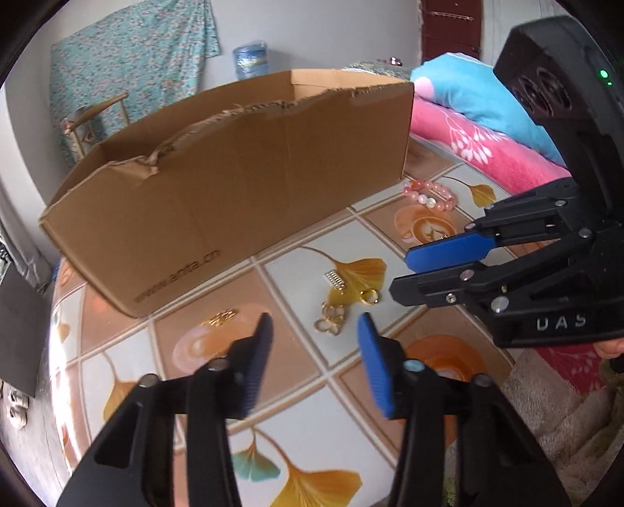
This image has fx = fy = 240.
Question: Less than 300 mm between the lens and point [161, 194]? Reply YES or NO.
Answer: YES

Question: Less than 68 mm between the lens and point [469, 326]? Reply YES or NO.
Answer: NO

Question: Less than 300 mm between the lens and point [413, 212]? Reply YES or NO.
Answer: YES

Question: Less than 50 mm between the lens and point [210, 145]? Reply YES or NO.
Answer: NO

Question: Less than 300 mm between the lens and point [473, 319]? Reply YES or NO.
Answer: YES

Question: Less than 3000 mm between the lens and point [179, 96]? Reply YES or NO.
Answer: YES

